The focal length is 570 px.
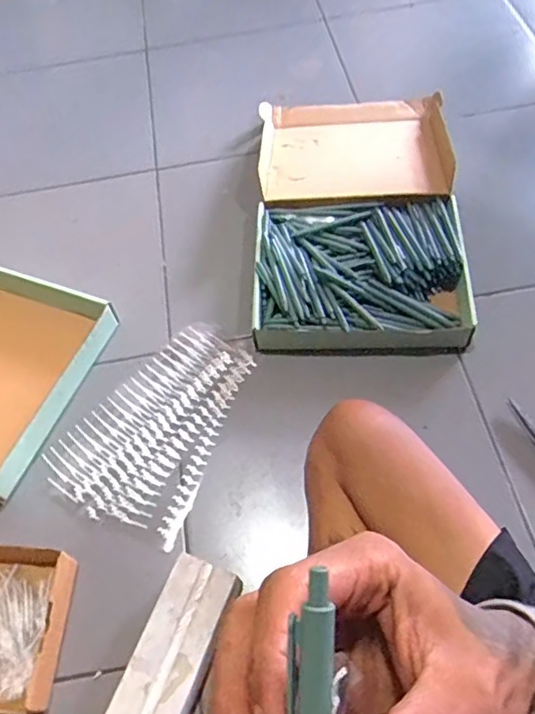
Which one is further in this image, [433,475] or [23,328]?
[23,328]

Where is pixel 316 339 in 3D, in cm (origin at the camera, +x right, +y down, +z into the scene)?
(6.7, -2.3, 78.1)

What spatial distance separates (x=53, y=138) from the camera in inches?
44.74

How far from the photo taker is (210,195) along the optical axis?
0.941 metres

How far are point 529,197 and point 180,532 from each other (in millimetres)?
886

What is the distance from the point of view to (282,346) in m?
0.793

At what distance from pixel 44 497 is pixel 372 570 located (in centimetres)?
62.0

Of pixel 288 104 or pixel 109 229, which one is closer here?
pixel 109 229

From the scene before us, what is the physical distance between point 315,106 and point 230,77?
19.9 cm

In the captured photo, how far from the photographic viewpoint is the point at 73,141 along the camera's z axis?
1.138 m

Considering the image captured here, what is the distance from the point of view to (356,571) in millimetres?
208

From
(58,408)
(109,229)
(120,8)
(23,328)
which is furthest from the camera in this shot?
(120,8)

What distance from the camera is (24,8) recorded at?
1325 mm

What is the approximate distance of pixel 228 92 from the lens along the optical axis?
111.8 cm

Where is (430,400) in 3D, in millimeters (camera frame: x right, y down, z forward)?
(216, 58, 751)

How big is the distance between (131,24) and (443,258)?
36.28 inches

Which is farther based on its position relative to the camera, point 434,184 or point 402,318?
point 434,184

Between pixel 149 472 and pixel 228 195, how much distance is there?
0.463 m

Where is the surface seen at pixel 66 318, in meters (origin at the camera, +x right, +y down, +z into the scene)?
(-0.302, -0.058, 0.858)

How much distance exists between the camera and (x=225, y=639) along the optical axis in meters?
0.195

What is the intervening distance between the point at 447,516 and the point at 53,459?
50.4cm

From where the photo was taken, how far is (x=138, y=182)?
1016 mm

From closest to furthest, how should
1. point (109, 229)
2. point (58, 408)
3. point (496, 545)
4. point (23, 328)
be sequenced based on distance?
point (496, 545)
point (58, 408)
point (23, 328)
point (109, 229)
